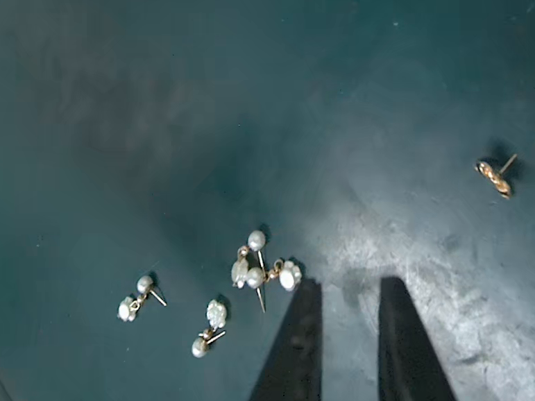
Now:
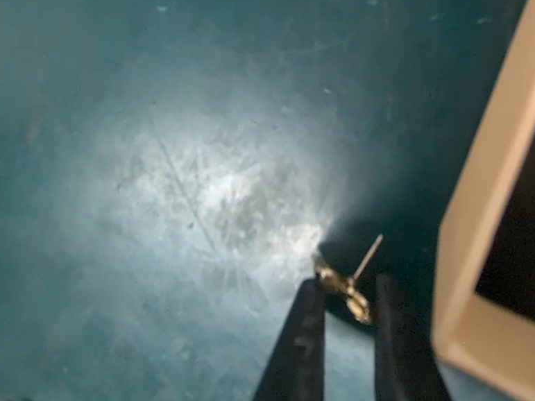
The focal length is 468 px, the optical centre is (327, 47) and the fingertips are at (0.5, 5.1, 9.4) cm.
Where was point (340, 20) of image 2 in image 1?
[493, 29]
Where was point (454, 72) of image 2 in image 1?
out of view
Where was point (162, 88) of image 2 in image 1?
[390, 71]
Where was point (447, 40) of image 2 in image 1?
out of view
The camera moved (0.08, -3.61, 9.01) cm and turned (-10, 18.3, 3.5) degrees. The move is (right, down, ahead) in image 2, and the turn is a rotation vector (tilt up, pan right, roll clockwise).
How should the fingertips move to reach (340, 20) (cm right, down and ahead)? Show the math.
In image 1: (493, 29)
Lens distortion: small
Without the rotation = (493, 29) rotated by (10, -18.3, -3.5) degrees = (335, -57)
Parallax in y = -57 - 20 = -77 px
Pixels from centre = -57 - 47 = -104 px
Depth = (focal length * move down - pixels from centre * move ahead) / parallax = (468 * (-3.61) - (-104) * 9.01) / (-77) = (-1689.48 - (-937.04)) / (-77) = -752.44 / (-77) = 9.8 cm
Right of the camera = (x - centre x) * depth / focal length = (340 - 327) * 9.8 / 468 = 0.3 cm
Down from the camera = (y - centre y) * depth / focal length = (20 - 47) * 9.8 / 468 = -0.6 cm
From the fingertips = (right, down, depth) - fingertips = (0.3, -0.6, 9.8) - (0.5, 5.1, 9.4) = (-0.2, -5.7, 0.4) cm
If I closed now, would that point be between the fingertips? no
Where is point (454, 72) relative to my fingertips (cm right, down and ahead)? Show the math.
In image 1: out of view, so can't triangulate
Estimated depth ~ 9.4 cm
Right of the camera = (x - centre x) * depth / focal length = (454 - 327) * 9.4 / 468 = 2.6 cm
Down from the camera = (y - centre y) * depth / focal length = (72 - 47) * 9.4 / 468 = 0.5 cm
From the fingertips = (right, down, depth) - fingertips = (2.6, 0.5, 9.4) - (0.5, 5.1, 9.4) = (2.1, -4.6, 0.0) cm
If I closed now, would that point be between the fingertips? no
